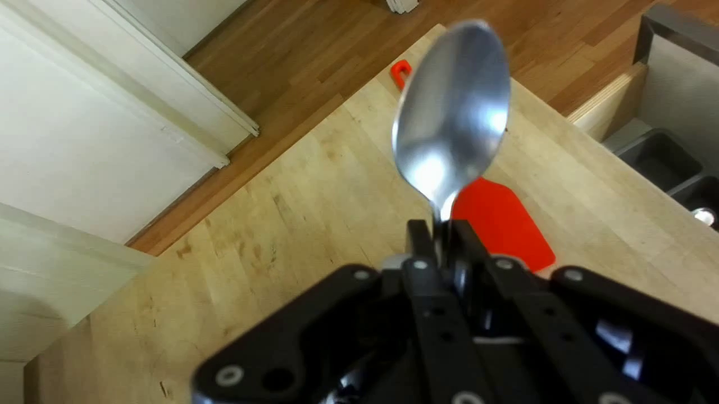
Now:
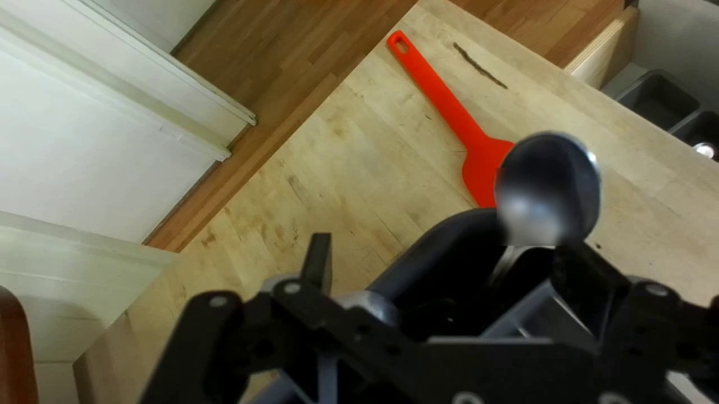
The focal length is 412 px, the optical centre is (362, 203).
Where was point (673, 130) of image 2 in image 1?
[672, 192]
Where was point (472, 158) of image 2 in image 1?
[463, 198]
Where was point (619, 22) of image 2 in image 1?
[627, 77]
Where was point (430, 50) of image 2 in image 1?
hidden
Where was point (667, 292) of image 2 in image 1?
on the gripper
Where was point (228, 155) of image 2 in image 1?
[226, 163]
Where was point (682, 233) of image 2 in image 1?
[677, 304]
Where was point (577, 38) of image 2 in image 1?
[584, 88]
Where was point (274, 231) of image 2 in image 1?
[252, 250]
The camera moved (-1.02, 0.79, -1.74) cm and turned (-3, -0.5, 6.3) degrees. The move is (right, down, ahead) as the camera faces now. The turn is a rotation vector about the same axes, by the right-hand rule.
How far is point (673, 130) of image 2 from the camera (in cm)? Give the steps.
Match in image 1: (672, 192)
Lens distortion: small
Corrected for the turn = (672, 192) rotated by (3, 0.5, -6.3) degrees = (675, 136)
Parallax in y = 136 - 130 = 6 px, too small to triangulate
Depth ≈ 43.4 cm
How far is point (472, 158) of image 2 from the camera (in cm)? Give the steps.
Match in image 1: (463, 198)
Lens distortion: small
Corrected for the turn = (463, 198) rotated by (3, 0.5, -6.3) degrees = (465, 165)
Parallax in x = 465 - 472 = -7 px, too small to triangulate
Depth ≈ 36.6 cm
